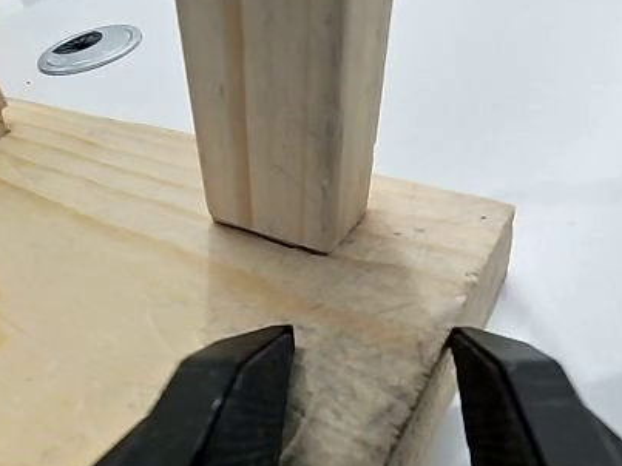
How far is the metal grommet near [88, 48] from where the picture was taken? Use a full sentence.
The distance from the camera to the metal grommet near [88, 48] is 32.1 centimetres.
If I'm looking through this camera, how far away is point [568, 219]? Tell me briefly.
The photo places point [568, 219] at a depth of 14.3 centimetres.
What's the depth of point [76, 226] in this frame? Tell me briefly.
Point [76, 226] has a depth from the camera of 14.8 centimetres.
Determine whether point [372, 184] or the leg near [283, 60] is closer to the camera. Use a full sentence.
In the depth comparison of point [372, 184] and the leg near [283, 60], the closer one is the leg near [283, 60].
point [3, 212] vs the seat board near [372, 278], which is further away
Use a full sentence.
Of point [3, 212] and the seat board near [372, 278], the more remote from the camera is point [3, 212].
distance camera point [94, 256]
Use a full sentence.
Relative to the camera, point [94, 256] sits at a depth of 13.7 centimetres.
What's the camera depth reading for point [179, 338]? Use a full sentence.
Seen from the camera, point [179, 338] lies at a depth of 11.2 centimetres.
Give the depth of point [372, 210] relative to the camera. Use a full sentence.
From the look of it, point [372, 210] is 13.2 centimetres from the camera.
